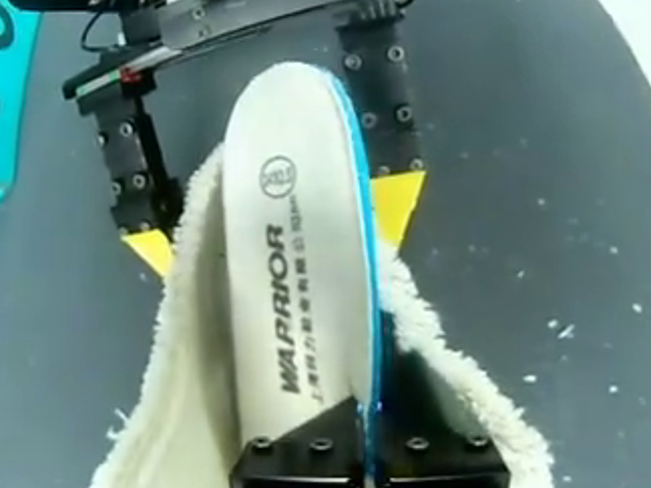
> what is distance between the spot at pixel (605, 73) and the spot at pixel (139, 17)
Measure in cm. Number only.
22
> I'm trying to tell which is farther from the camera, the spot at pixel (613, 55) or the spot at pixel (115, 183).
spot at pixel (613, 55)
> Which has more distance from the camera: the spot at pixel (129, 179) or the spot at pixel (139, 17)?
spot at pixel (129, 179)
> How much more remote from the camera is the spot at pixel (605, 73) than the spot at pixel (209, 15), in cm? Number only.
6
